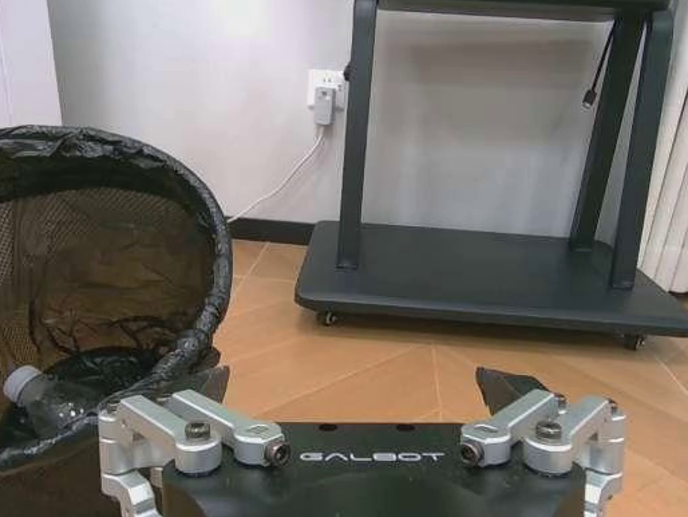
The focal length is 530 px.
(1) What is the depth value of the pale cap at x=22, y=382? Tell me briefly.
Solution: About 41.5 cm.
(2) How far away from the viewer does the bin at x=66, y=334 sit? Tell me briefly.
Solution: 43.0 cm.
(3) How far into the scene is the spot at x=11, y=275, counting from the camera? Tell me briefly.
Solution: 38.2 cm from the camera.
